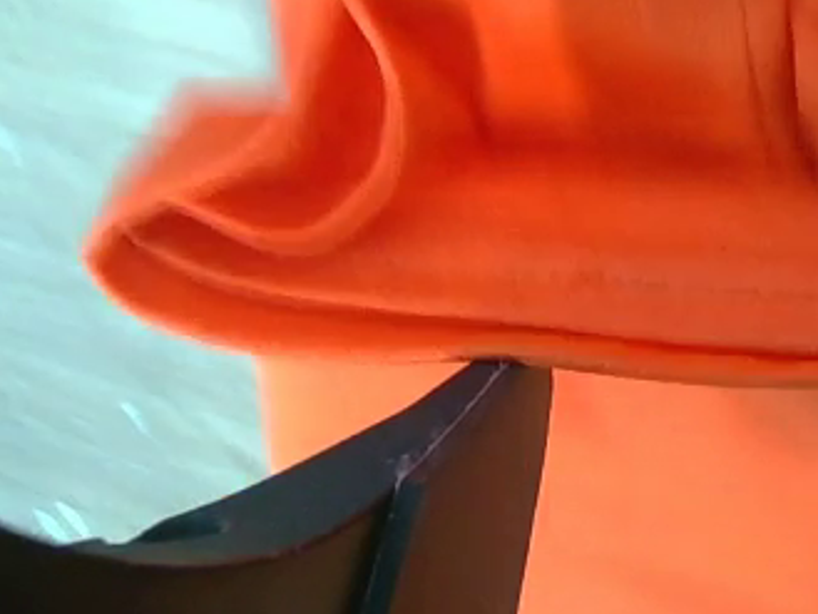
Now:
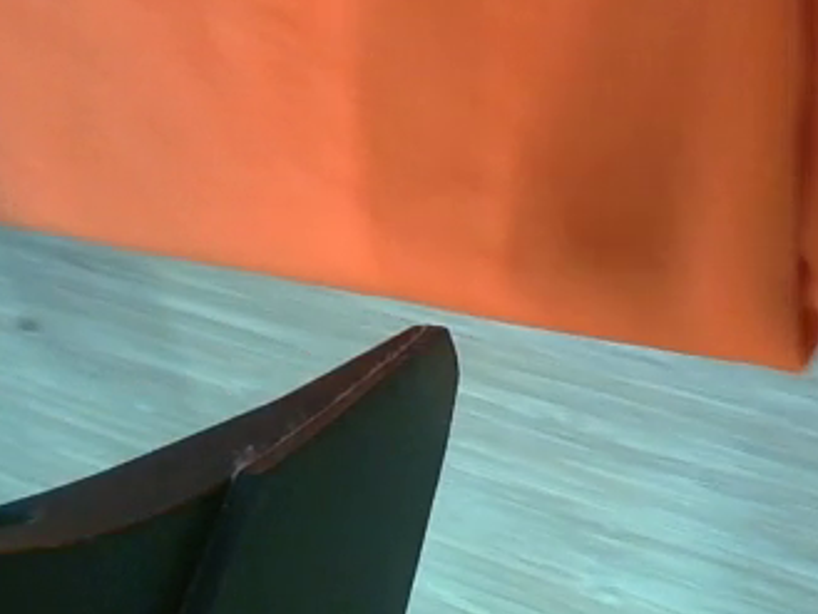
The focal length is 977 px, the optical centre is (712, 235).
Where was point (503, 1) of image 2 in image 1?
out of view
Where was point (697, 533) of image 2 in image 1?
out of view
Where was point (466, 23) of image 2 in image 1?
out of view
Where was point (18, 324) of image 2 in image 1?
out of view
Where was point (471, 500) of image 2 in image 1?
out of view
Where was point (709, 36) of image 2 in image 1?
out of view
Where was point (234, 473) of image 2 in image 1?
on the gripper
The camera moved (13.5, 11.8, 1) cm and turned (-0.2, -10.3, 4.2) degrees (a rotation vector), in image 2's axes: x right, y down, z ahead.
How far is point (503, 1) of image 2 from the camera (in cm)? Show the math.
Same point in image 1: out of view, so can't triangulate
Estimated depth ≈ 15.2 cm
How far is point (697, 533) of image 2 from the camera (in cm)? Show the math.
Same point in image 1: out of view, so can't triangulate
Estimated depth ≈ 21.1 cm
